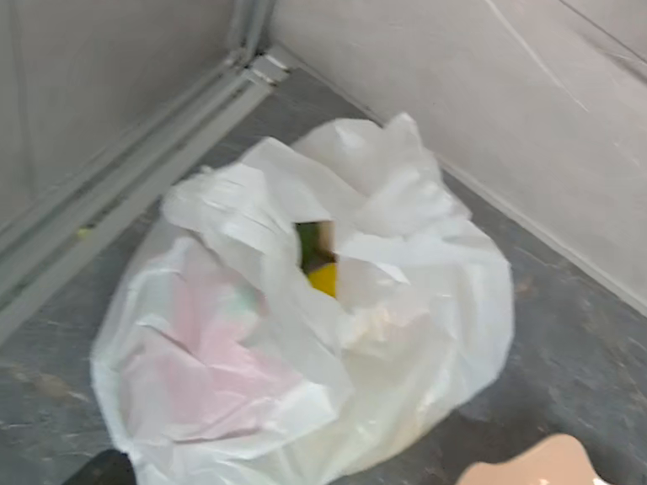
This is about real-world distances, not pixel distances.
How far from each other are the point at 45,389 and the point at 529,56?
1.551 feet

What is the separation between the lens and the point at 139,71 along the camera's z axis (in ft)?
1.812

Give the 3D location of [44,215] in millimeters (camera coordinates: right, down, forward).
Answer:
(-230, -26, 521)

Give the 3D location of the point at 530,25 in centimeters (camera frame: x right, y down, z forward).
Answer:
(19.6, -19.2, 49.4)

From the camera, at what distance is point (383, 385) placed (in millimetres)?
415

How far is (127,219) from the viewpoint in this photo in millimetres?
516

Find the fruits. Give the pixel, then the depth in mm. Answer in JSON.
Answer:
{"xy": [321, 278], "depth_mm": 403}

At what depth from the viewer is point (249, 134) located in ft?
1.954

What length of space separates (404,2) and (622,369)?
16.70 inches

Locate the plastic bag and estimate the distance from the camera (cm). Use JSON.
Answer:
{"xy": [308, 338], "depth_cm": 36.9}

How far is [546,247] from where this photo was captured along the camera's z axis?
0.627m

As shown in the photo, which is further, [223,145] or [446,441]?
[223,145]

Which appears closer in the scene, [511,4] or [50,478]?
[50,478]

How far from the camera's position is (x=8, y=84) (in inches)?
16.75

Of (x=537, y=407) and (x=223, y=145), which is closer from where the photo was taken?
(x=537, y=407)

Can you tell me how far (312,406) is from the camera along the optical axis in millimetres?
379

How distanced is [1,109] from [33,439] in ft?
0.700

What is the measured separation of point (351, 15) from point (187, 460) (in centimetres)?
41.7

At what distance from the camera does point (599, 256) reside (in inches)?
24.41
